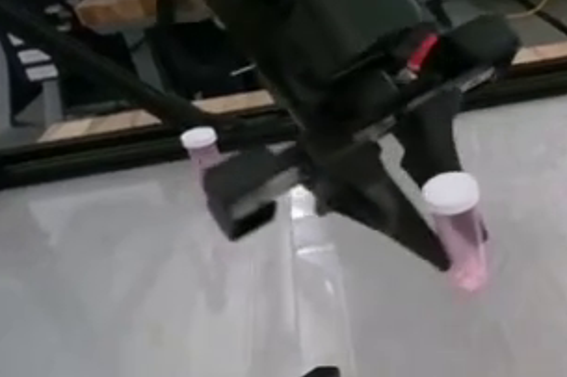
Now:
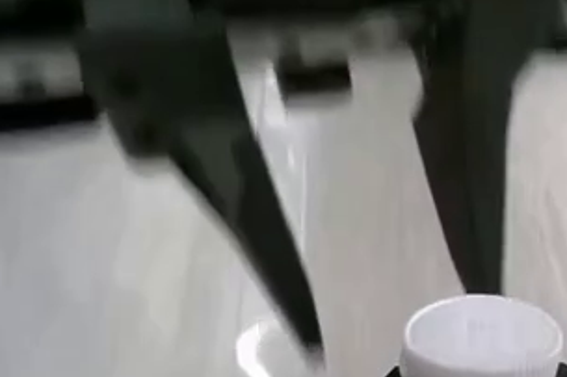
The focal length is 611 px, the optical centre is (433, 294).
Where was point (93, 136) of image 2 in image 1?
[138, 239]
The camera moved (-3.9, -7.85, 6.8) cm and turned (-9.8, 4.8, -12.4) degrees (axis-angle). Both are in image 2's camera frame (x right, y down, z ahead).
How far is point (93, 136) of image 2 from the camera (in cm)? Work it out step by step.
Same point in image 1: (138, 239)
Lens distortion: small
With the camera's turn undone = (138, 239) rotated by (9.8, -4.8, 12.4) degrees = (91, 52)
Disparity in y = 52 − 136 = -84 px
Pixels from centre = 52 − 294 = -242 px
Depth = (focal length × move down − pixels from centre × move ahead) / disparity = (611 × (-7.85) − (-242) × 6.8) / (-84) = (-4796.35 − (-1645.6)) / (-84) = -3150.75 / (-84) = 37.5 cm
